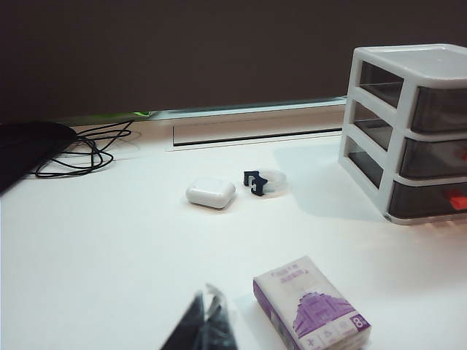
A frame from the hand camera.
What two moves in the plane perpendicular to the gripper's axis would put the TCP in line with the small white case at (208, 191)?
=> Left 31mm; down 128mm
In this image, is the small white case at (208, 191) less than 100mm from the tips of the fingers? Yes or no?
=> No
